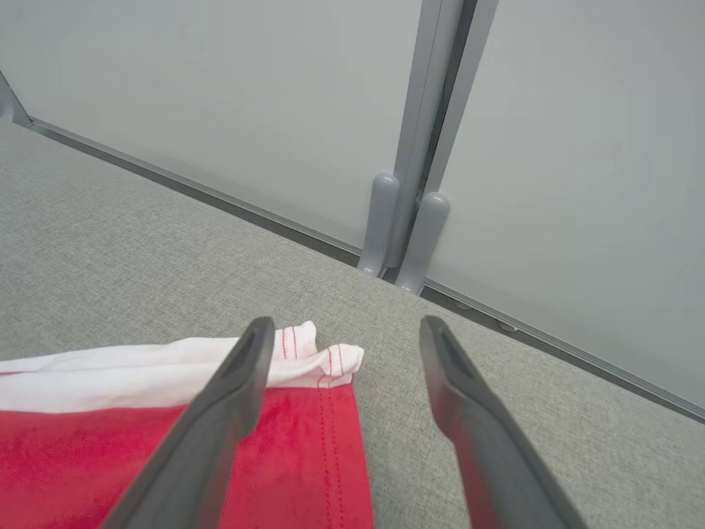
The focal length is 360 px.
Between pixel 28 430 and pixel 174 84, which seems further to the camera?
pixel 174 84

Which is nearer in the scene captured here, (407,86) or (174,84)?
(407,86)

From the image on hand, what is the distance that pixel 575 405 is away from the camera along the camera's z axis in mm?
195

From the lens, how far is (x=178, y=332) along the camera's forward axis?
0.19 metres

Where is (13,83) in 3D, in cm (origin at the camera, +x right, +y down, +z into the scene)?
(-64.2, -34.5, 66.9)

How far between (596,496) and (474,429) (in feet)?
0.47

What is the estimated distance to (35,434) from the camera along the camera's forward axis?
143 millimetres

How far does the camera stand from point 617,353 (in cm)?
50.8

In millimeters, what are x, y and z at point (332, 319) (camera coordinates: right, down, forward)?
(-12, 33, 214)

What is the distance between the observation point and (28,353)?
0.17 metres

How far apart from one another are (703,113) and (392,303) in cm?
31.7

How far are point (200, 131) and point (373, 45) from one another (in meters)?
0.36

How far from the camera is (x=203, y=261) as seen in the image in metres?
0.24

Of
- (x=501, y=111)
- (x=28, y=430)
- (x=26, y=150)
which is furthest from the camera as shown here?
(x=501, y=111)

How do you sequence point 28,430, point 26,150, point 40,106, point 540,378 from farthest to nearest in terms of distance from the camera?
point 40,106 → point 26,150 → point 540,378 → point 28,430

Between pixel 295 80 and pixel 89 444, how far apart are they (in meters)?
0.47

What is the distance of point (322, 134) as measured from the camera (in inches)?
20.47

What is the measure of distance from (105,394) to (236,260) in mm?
111

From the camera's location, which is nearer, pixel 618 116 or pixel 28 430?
pixel 28 430

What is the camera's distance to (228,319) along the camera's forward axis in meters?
0.20

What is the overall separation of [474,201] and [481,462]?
1.460ft

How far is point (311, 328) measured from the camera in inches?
7.93

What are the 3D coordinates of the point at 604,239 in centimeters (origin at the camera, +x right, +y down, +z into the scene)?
(28.5, -2.8, 41.9)
